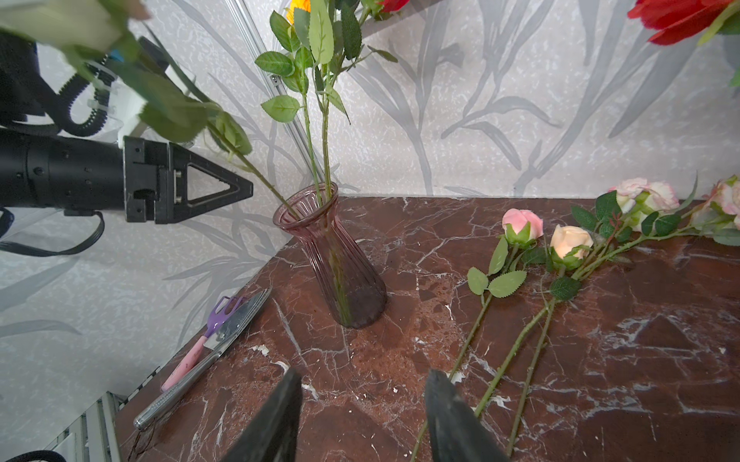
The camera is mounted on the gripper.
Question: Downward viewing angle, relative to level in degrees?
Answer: 33

